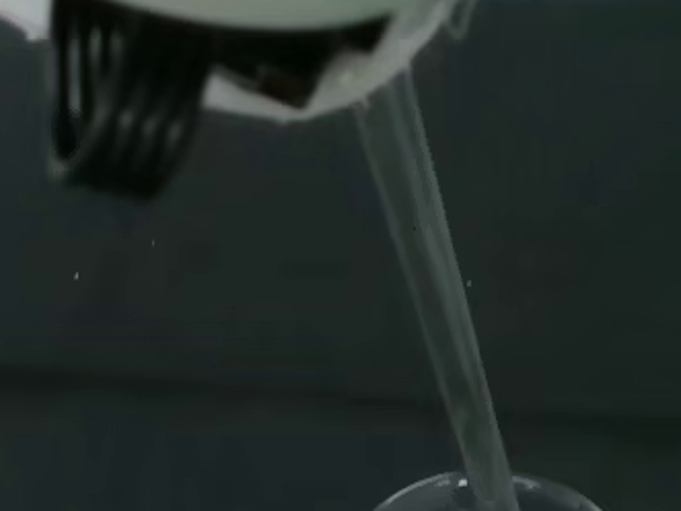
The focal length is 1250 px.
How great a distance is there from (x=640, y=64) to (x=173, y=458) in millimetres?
325

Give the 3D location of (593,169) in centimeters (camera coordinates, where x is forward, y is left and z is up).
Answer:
(58.1, -11.3, 3.8)

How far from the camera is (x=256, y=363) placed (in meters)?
0.502

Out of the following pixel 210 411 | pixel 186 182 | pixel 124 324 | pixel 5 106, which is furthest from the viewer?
pixel 5 106

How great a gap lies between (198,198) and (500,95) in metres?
0.162

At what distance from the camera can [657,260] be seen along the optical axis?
525mm

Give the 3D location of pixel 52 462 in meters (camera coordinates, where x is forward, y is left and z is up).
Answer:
(0.471, 0.110, -0.079)

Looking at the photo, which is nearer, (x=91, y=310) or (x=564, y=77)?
(x=91, y=310)

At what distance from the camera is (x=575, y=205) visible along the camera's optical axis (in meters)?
0.561

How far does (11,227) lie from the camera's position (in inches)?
23.62

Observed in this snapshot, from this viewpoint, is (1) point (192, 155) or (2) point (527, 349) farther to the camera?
(1) point (192, 155)

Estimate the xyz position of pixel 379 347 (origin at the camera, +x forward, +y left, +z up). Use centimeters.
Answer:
(50.2, -1.5, -3.6)

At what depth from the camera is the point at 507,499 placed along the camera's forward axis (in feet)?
1.010

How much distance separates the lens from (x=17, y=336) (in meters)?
0.534

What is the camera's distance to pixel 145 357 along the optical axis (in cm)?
51.3

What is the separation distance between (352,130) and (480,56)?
0.089m

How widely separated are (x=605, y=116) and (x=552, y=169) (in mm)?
50

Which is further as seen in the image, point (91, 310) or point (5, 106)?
point (5, 106)

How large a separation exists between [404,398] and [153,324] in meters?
0.118

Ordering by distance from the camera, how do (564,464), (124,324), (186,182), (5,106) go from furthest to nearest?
(5,106) → (186,182) → (124,324) → (564,464)

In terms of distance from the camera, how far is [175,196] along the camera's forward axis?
60.5 centimetres

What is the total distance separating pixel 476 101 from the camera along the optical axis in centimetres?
63.9

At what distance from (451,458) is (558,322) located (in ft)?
0.269
